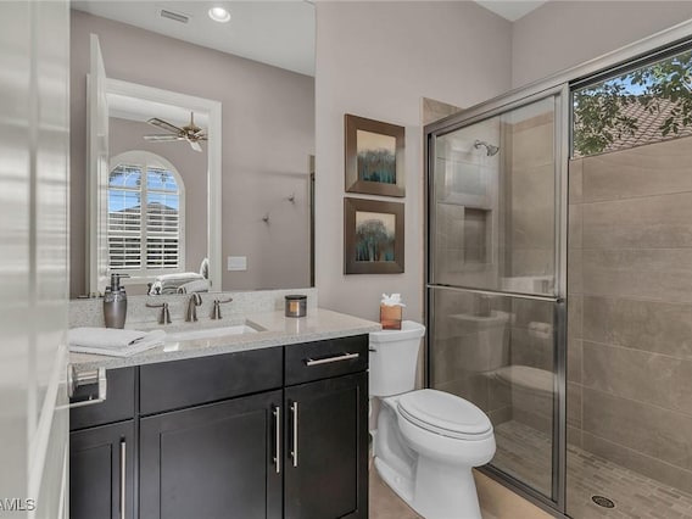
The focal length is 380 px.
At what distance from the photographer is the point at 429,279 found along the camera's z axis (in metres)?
2.42

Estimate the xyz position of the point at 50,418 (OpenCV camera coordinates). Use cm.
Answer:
(-33, 17, 41)

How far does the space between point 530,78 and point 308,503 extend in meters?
3.04

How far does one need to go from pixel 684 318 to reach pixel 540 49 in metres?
1.99

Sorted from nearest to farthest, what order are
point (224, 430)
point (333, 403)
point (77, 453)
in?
point (77, 453), point (224, 430), point (333, 403)

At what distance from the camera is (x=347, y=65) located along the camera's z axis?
2120 mm

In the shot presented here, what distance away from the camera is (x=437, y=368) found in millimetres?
2402

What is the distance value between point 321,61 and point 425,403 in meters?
1.83

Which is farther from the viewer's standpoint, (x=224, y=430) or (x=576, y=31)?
(x=576, y=31)

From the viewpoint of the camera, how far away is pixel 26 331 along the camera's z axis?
28cm

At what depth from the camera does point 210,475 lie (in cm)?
118

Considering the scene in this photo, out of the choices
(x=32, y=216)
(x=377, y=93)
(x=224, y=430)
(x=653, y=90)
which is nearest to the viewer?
(x=32, y=216)

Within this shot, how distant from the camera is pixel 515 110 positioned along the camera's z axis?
1946 mm

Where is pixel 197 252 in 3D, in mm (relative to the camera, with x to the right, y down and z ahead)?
(-667, -30, 1686)

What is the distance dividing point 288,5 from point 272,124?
24.5 inches

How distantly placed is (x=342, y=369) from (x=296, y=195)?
95cm

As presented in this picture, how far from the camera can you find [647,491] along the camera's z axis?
1.96 metres

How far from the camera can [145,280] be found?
1.59 m

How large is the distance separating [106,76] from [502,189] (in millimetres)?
1952

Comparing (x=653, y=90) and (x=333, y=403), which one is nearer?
(x=333, y=403)

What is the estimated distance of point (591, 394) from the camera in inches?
91.6

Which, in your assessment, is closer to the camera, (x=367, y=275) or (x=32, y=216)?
(x=32, y=216)

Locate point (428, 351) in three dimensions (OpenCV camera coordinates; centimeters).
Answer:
(53, 59, 244)
